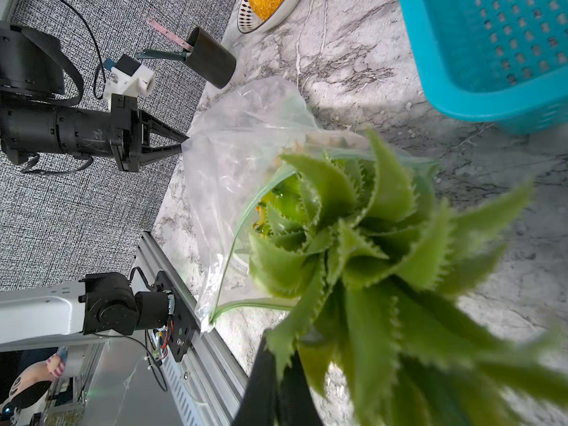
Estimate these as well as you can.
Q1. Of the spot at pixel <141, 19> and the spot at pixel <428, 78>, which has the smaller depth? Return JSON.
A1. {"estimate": "spot at pixel <428, 78>"}

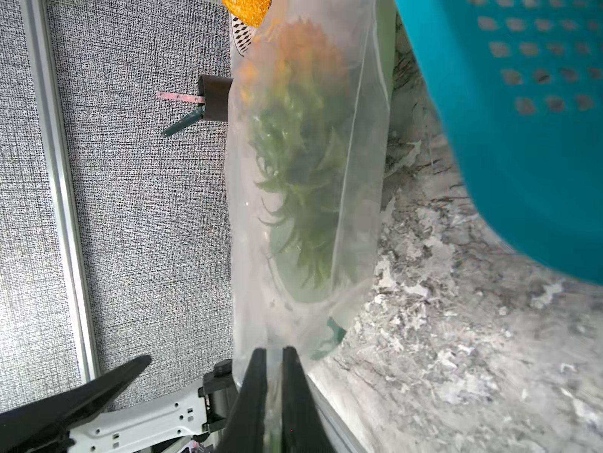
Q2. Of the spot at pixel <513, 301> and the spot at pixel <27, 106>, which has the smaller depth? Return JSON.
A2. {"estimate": "spot at pixel <513, 301>"}

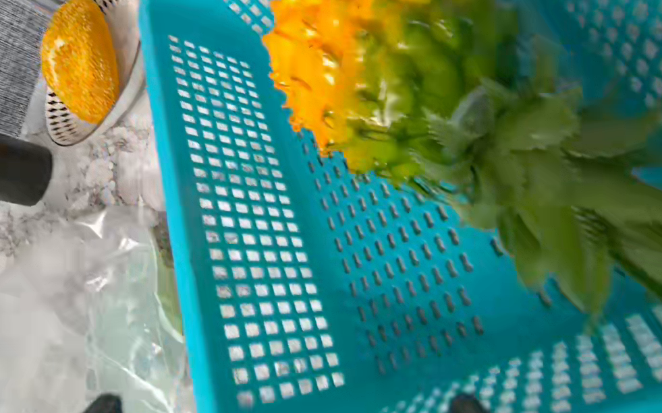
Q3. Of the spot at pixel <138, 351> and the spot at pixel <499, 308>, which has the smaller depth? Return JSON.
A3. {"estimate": "spot at pixel <499, 308>"}

